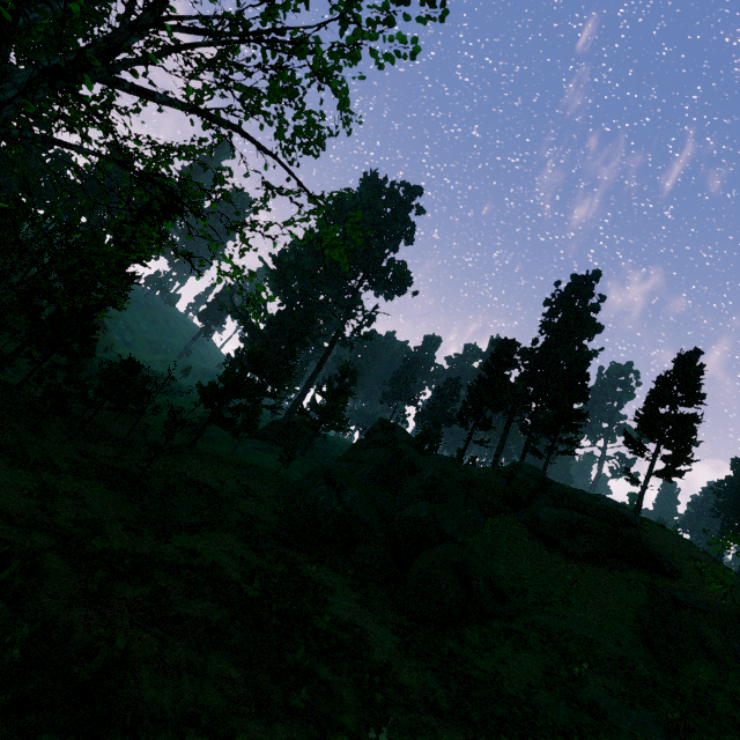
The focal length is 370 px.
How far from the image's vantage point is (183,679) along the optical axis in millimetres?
6914

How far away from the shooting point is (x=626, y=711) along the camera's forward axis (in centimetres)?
1285

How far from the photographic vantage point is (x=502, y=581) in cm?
2248

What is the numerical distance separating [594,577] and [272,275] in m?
70.5

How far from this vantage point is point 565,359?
58312mm

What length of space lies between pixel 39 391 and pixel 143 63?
45.6 meters

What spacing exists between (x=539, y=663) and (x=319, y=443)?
59.7m

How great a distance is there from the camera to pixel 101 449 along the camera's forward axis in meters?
24.7

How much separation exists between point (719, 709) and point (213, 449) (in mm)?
41734

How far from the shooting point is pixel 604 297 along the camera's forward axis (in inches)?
2420

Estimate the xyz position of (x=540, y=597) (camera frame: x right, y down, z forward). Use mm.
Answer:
(9694, 12915, 21031)

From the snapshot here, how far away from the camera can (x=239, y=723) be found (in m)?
6.62

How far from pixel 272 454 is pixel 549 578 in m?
37.8

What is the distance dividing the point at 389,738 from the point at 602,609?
58.5 ft

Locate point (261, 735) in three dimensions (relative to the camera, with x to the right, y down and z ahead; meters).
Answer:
(-1.92, 6.51, 6.58)

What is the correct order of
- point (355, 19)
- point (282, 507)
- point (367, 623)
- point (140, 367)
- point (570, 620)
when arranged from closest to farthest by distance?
1. point (355, 19)
2. point (367, 623)
3. point (570, 620)
4. point (282, 507)
5. point (140, 367)

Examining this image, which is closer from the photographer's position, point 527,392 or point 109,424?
point 109,424

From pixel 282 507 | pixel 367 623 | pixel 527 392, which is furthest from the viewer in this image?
pixel 527 392

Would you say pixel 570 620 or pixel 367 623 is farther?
pixel 570 620

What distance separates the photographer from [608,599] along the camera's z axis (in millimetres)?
20828

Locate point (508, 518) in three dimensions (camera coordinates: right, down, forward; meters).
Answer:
(10.51, 11.30, 28.14)

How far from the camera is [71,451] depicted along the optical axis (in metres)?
20.7

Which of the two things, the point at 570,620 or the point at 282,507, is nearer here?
the point at 570,620
